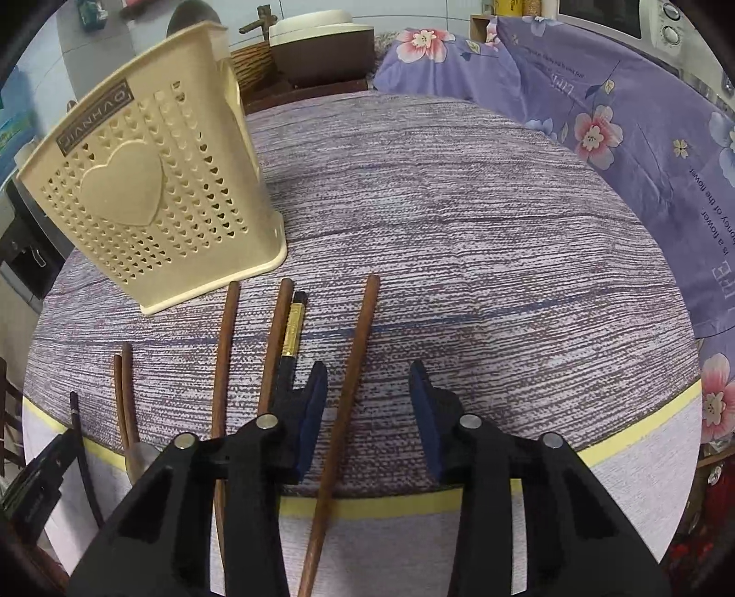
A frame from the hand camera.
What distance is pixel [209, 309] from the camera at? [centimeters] I'd estimate 17.0cm.
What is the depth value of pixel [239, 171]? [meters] Pixel [239, 171] sits about 0.124m away.
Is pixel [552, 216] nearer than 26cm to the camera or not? Yep
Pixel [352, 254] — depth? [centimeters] The depth is 18.2cm.
